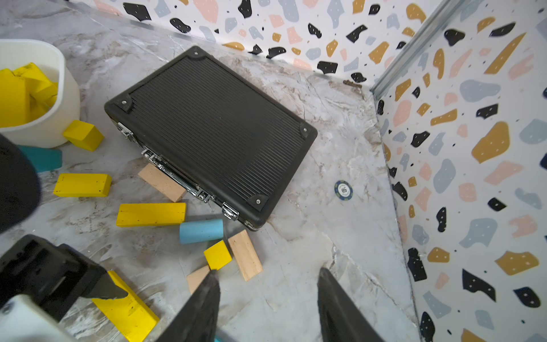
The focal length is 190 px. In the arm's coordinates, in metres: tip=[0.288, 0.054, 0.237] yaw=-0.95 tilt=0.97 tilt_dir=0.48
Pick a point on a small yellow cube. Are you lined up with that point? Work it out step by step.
Small yellow cube: at (218, 254)
Spot straight below the gripper: (241, 280)
Error right in the picture ≈ -0.036 m
Error up in the picture ≈ 0.030 m
Picture right, in the arm's axes = (cos(yaw), sin(yaw)) = (cos(-0.95), sin(-0.95)) = (0.582, -0.813)
Picture up, in the arm's axes = (-sin(yaw), cos(yaw)) = (0.813, 0.582)
Move = error right × picture right + error up × picture up = -0.036 × (0.582, -0.813) + 0.030 × (0.813, 0.582) = (0.003, 0.047) m
Target = tip + move = (0.288, 0.054) + (0.003, 0.047) = (0.291, 0.101) m
Length of the move = √(0.003² + 0.047²) = 0.047 m
Lined up (within 0.02 m)? 0.047 ≥ 0.02, so no
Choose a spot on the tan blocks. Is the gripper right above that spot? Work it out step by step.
Tan blocks: at (246, 257)
Spot straight below the gripper: (241, 280)
Error right in the picture ≈ 0.003 m
Error up in the picture ≈ 0.028 m
Picture right, in the arm's axes = (cos(yaw), sin(yaw)) = (cos(-0.95), sin(-0.95)) = (0.582, -0.813)
Picture up, in the arm's axes = (-sin(yaw), cos(yaw)) = (0.813, 0.582)
Move = error right × picture right + error up × picture up = 0.003 × (0.582, -0.813) + 0.028 × (0.813, 0.582) = (0.025, 0.014) m
Target = tip + move = (0.288, 0.054) + (0.025, 0.014) = (0.313, 0.068) m
Length of the move = √(0.025² + 0.014²) = 0.029 m
Lined up (within 0.02 m)? 0.029 ≥ 0.02, so no
